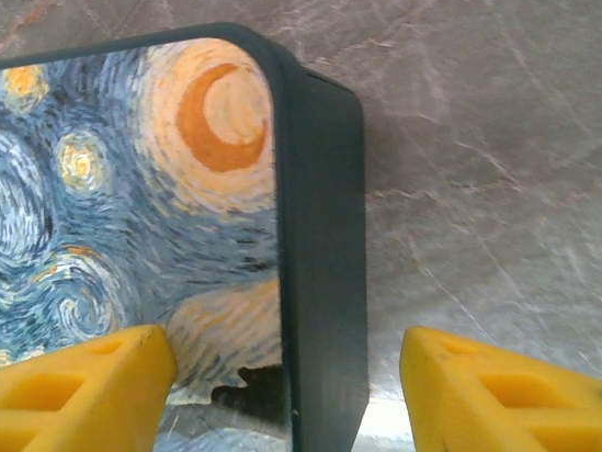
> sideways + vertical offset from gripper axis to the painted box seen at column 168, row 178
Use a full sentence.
The alignment correction needed for the painted box seen at column 168, row 178 in the tool frame is 0.023 meters left and 0.036 meters up.
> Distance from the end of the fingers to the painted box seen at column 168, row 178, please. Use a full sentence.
The painted box seen at column 168, row 178 lies roughly 0.044 meters from the fingertips.
